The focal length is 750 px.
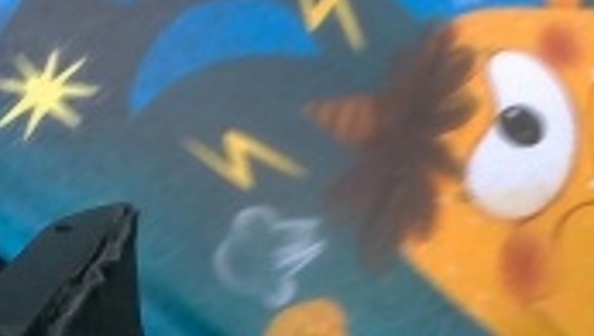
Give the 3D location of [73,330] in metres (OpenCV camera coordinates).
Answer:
(-0.022, 0.016, 0.072)

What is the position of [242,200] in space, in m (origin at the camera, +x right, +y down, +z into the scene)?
(-0.009, 0.005, 0.121)

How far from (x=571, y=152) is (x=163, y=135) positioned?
2.94 inches

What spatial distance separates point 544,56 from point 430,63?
0.023m

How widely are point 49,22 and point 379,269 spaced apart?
85 millimetres

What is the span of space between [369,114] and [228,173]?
0.106 ft

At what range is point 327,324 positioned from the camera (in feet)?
0.398

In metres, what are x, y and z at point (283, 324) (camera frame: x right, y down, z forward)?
(-0.002, 0.026, 0.122)

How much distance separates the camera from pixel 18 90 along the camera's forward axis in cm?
14.4

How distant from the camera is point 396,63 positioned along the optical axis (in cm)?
14.8

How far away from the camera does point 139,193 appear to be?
0.402 ft

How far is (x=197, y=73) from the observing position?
0.466ft

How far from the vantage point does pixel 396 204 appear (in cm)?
13.2

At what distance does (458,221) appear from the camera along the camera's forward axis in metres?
0.131

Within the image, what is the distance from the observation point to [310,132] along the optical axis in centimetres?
13.4

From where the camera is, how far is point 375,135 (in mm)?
140
